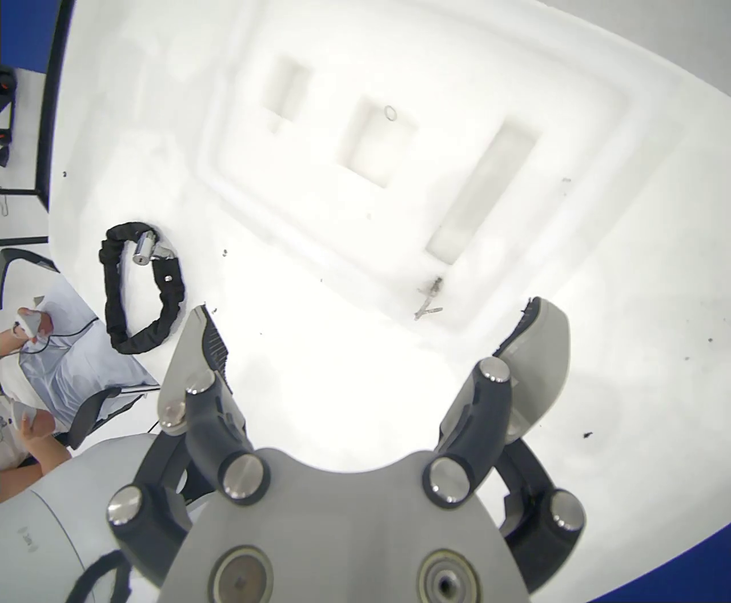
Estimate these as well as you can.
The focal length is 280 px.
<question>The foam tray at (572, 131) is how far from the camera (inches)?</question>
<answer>around 6.0 inches</answer>
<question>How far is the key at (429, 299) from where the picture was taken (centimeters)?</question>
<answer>around 20.8 centimeters</answer>
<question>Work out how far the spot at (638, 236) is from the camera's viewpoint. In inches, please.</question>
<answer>around 6.7 inches</answer>
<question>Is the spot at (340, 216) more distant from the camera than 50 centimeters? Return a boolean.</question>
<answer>false</answer>
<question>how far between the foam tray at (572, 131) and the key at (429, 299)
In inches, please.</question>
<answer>around 5.4 inches</answer>
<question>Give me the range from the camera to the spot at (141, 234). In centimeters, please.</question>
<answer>around 35.5 centimeters</answer>
